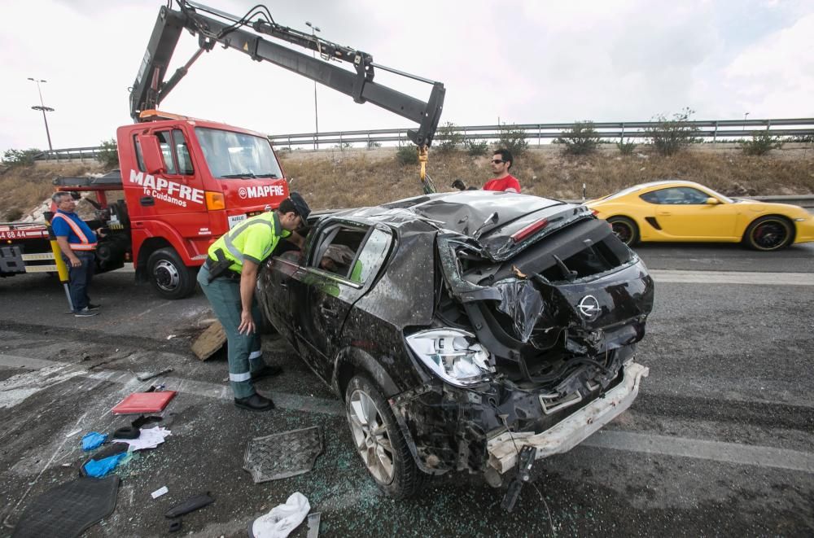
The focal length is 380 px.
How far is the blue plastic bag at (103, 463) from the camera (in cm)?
235.0
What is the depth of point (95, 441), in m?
2.600
